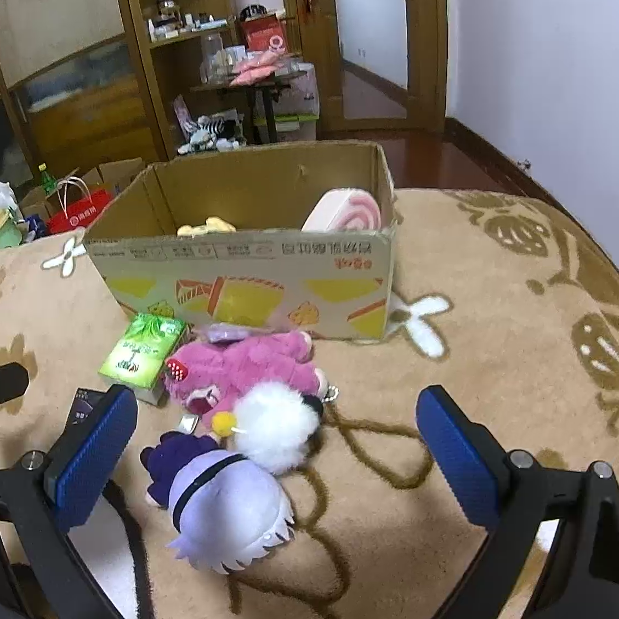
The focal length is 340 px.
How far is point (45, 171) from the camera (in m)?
1.02
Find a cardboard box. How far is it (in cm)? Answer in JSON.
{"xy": [267, 274], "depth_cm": 23.2}
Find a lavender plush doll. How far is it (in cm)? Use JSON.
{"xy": [228, 507], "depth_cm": 15.0}
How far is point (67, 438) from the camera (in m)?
0.07
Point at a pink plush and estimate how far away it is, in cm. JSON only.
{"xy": [206, 378], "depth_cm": 22.4}
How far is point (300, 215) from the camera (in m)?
0.36
